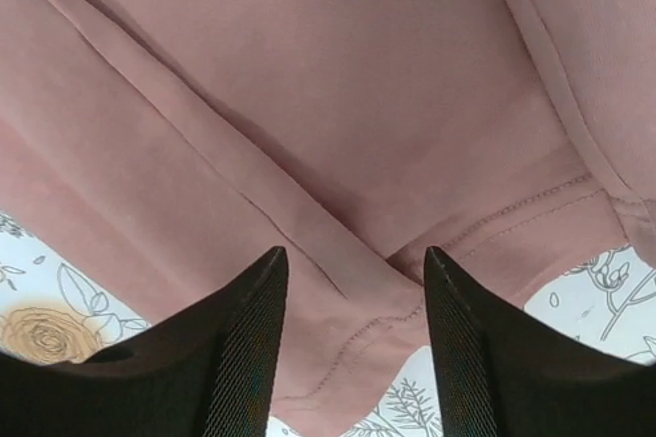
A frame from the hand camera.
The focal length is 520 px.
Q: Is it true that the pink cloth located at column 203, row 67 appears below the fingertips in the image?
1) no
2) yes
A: 1
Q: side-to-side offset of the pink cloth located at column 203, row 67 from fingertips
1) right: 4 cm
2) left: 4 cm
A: 2
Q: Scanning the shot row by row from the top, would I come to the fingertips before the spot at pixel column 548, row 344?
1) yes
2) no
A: 1
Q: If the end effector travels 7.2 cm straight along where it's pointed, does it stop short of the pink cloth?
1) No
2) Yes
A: 1
